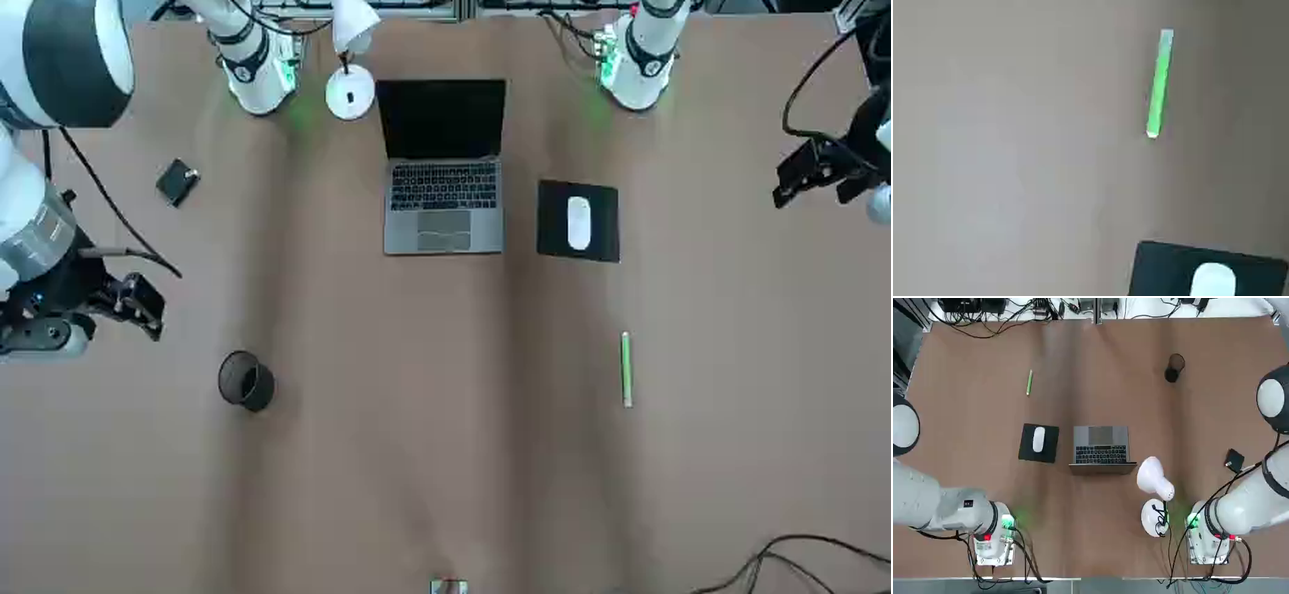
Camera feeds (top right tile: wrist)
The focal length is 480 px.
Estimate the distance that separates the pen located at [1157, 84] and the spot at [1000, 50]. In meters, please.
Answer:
0.200 m
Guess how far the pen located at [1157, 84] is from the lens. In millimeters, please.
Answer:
596 mm
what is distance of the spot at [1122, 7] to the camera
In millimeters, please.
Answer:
592 mm
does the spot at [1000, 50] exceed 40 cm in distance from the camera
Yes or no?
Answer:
Yes
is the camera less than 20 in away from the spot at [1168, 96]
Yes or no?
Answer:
No
